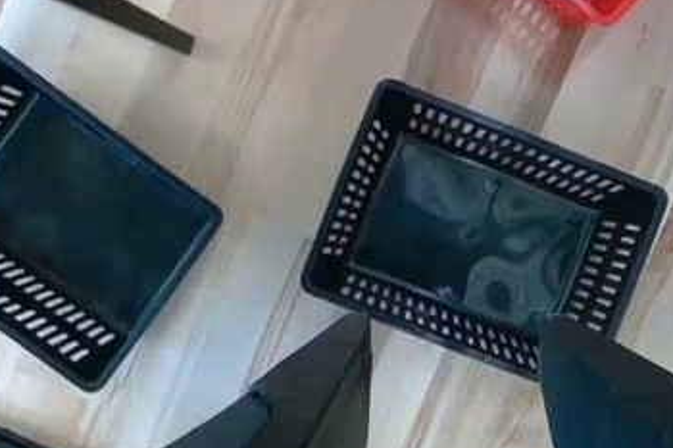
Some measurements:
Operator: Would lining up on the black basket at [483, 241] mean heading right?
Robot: yes
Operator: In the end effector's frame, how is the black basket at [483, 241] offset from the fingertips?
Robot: 0.032 m right, then 0.072 m down, then 0.246 m forward
